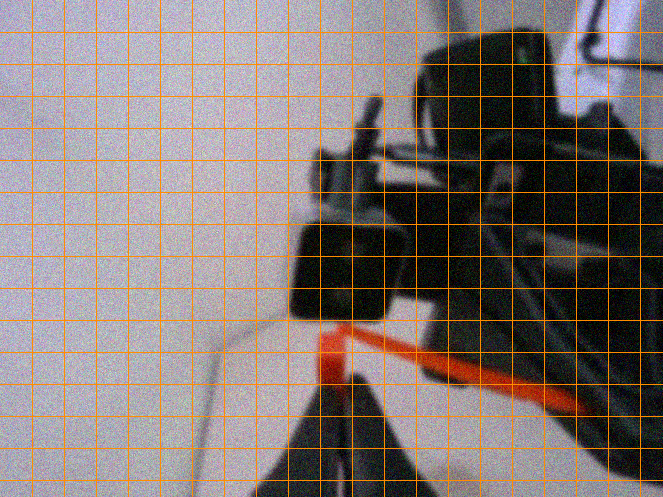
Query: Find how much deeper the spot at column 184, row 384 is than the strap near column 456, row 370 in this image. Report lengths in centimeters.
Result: 69.8 cm.
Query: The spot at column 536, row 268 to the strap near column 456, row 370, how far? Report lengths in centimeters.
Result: 4.9 cm.
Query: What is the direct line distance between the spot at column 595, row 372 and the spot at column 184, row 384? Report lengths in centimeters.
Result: 83.6 cm.
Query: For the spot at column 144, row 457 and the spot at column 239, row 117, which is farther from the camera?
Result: The spot at column 239, row 117.
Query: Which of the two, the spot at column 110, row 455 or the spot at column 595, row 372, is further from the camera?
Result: The spot at column 110, row 455.
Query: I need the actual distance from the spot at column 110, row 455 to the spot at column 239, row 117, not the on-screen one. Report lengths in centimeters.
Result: 63.8 cm.
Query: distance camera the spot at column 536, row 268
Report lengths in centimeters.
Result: 13.1 cm.
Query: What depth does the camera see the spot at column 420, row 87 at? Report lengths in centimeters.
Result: 23.6 cm.
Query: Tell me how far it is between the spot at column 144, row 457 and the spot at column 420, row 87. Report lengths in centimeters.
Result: 64.3 cm.
